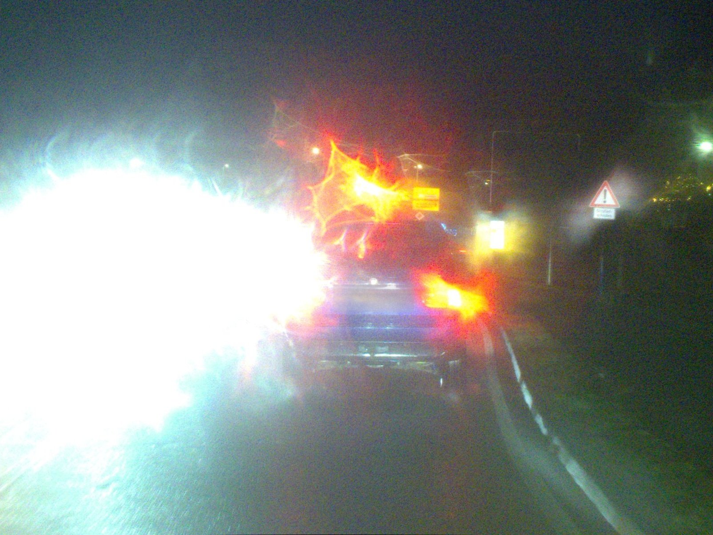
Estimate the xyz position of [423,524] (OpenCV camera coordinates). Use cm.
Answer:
(36, 138, 824)

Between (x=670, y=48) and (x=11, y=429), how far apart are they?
32699 mm

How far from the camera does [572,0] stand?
41.9 m

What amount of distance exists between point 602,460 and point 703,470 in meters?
1.00

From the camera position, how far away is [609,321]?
4233cm

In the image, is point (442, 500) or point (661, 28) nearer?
point (442, 500)

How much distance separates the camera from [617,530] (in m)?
8.26

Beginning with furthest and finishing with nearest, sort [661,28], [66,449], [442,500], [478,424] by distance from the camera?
[661,28]
[478,424]
[66,449]
[442,500]

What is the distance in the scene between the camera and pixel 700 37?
41.4m

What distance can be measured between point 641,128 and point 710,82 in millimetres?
2219

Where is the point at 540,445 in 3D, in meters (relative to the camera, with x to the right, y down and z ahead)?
(1.36, 1.31, 11.31)

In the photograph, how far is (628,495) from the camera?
849 centimetres

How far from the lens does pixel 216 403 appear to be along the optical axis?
46.0 ft

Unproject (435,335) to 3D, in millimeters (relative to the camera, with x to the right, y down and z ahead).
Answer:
(715, 608, 13822)

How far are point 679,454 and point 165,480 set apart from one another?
3355mm

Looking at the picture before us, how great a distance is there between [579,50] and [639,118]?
2478 millimetres

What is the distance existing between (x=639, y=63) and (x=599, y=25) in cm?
152

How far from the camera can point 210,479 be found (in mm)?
9515

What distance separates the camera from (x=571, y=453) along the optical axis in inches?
424

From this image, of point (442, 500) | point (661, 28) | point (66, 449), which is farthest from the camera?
point (661, 28)

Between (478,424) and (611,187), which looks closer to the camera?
(478,424)

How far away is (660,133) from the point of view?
4197 cm

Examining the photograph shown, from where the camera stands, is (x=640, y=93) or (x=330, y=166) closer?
(x=330, y=166)
